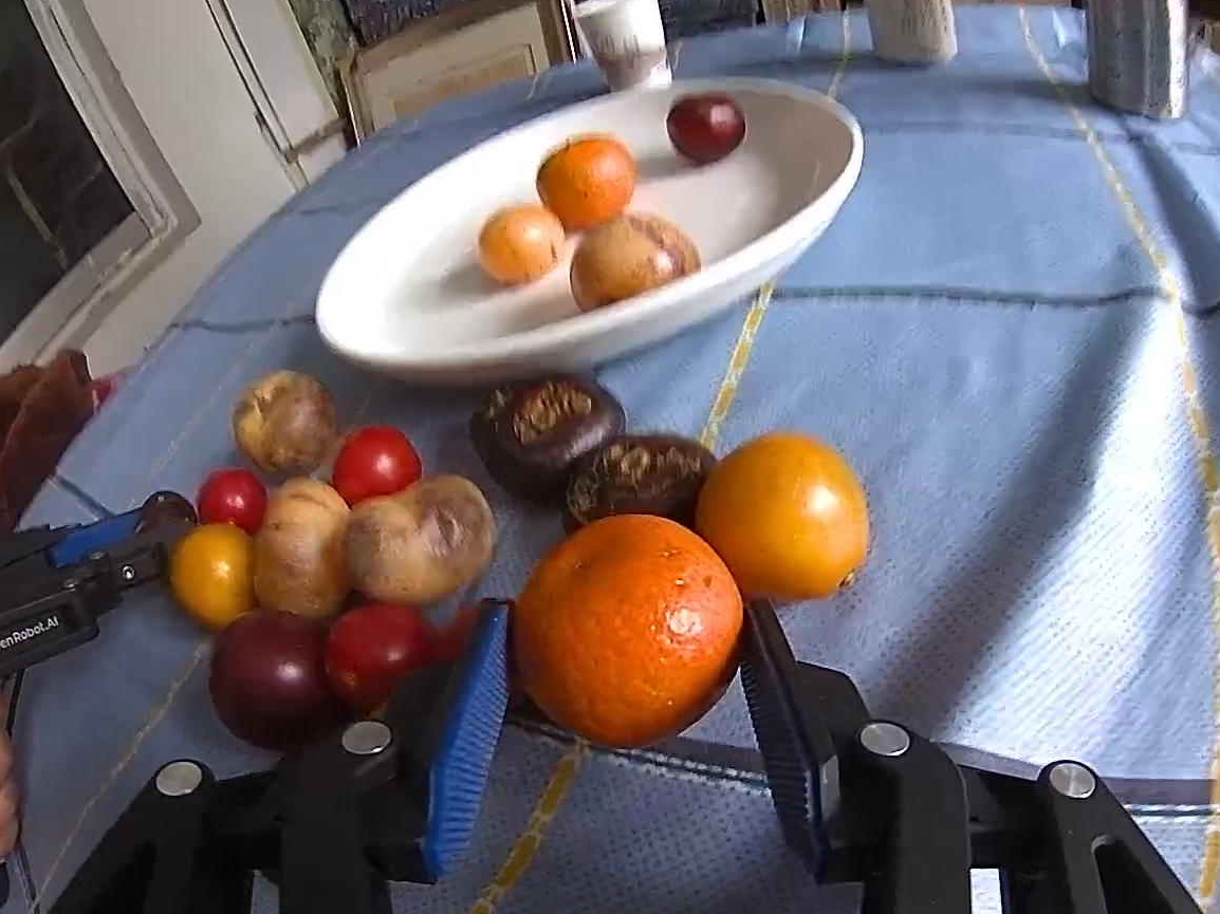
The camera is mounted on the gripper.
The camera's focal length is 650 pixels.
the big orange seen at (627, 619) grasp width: 4.1 cm
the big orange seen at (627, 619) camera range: 10.3 cm
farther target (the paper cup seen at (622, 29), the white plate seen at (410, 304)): the paper cup
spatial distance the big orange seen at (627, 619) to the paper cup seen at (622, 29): 48.5 cm
